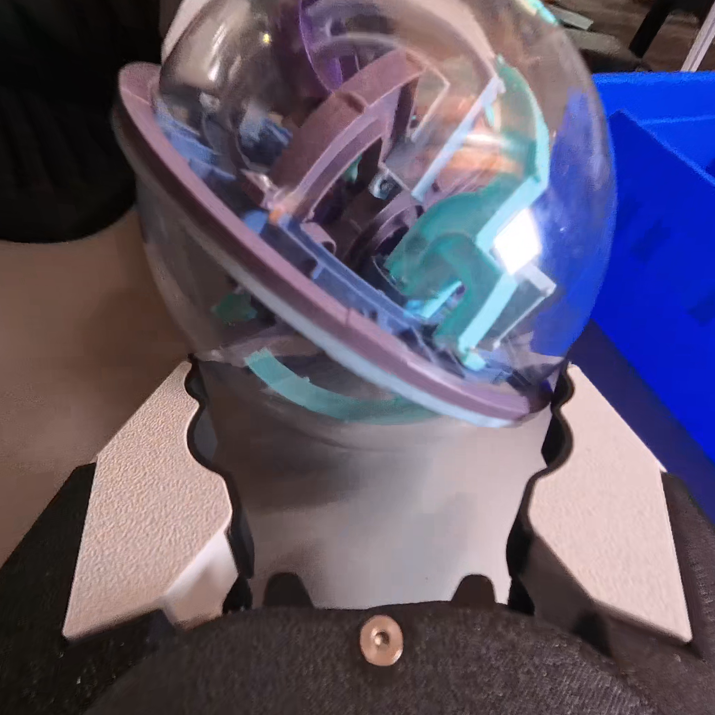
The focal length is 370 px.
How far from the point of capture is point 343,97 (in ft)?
0.286

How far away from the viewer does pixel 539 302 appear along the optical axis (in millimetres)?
90

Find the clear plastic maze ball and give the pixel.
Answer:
(372, 189)

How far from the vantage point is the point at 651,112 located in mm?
247

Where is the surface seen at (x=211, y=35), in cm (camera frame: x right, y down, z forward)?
(-3.4, -7.6, 9.7)

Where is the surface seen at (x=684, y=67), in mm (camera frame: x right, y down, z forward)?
(348, -305, 388)

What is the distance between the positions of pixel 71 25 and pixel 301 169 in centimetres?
29.9

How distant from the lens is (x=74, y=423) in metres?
0.178

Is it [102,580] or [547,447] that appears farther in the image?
[547,447]

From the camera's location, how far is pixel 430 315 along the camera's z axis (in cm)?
8.2

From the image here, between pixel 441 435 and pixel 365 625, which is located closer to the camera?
pixel 365 625

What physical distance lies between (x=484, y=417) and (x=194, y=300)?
3.12 inches

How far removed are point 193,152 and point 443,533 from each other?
0.165 m

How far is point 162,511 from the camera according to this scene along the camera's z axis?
0.236 ft

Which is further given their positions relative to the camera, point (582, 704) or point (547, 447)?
point (547, 447)

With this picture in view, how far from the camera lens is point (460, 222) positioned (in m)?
0.084

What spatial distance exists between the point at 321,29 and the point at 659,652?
5.37 inches

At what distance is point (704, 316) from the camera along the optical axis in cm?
18.0
